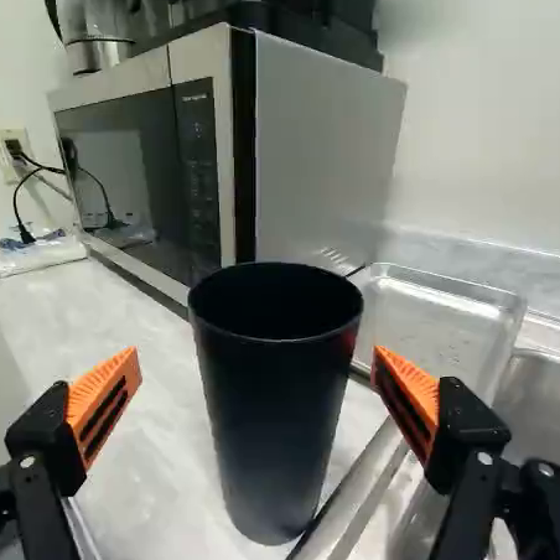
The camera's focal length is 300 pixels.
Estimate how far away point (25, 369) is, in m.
0.352
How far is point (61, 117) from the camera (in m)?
0.521
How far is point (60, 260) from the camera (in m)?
0.636
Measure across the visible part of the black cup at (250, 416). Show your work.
Actual size ~ 17.2 cm
Endpoints: (229, 516), (284, 262)
Apparent size = sqrt((284 - 229)**2 + (516 - 262)**2) = 260 px
